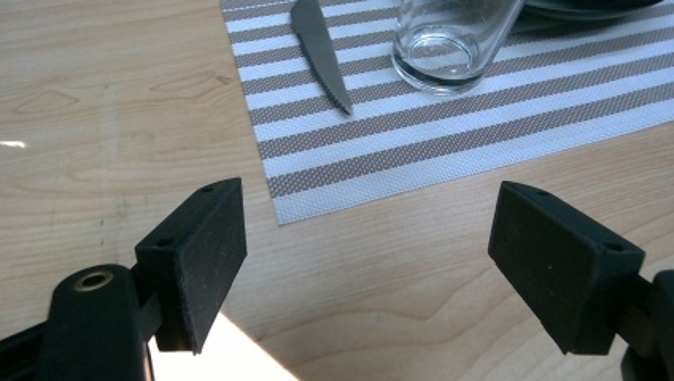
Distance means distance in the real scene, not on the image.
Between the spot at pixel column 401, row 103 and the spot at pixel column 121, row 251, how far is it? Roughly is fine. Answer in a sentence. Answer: That's roughly 16cm.
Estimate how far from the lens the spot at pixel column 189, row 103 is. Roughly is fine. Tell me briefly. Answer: Looks like 19cm.
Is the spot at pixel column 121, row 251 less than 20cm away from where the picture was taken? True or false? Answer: True.
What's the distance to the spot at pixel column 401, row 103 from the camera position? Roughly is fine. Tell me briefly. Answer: Maybe 20cm.
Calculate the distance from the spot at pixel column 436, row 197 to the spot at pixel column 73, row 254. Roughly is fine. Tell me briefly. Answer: Best guess: 16cm.
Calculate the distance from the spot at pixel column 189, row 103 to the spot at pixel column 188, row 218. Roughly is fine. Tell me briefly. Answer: Straight line: 13cm.
